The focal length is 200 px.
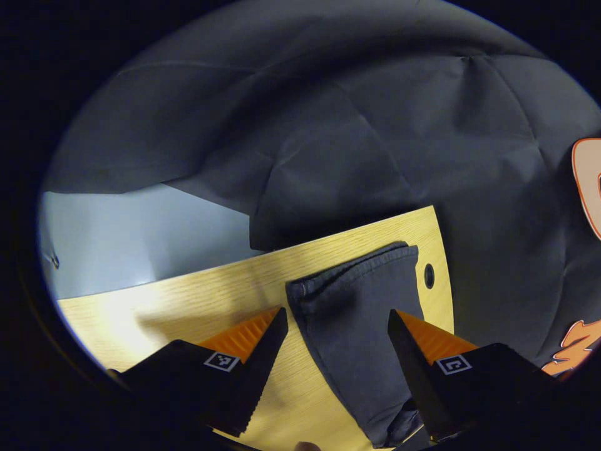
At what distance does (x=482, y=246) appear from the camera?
0.34 m

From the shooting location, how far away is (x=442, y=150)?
37.7cm

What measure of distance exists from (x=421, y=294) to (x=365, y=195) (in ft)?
1.15

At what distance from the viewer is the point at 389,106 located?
37.3 cm

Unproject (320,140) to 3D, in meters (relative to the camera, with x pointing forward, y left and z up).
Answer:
(0.508, -0.045, 0.266)

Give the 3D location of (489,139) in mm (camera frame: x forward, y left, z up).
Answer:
(266, -425, 241)

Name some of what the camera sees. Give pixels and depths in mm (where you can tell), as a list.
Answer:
- jeans (355, 325)
- cuffs (353, 279): 196 mm
- table (203, 300): 144 mm

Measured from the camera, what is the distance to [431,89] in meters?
0.28

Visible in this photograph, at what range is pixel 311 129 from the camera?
0.49 meters

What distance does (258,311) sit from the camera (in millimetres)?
164

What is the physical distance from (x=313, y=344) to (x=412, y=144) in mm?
530

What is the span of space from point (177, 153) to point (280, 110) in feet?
1.13

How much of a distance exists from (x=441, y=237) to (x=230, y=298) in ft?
1.70

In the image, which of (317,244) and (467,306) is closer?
(317,244)

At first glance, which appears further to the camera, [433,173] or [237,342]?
[433,173]

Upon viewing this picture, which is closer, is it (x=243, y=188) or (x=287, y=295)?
(x=287, y=295)

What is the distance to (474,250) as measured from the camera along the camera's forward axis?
0.36 m

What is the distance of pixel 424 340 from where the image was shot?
8.0cm
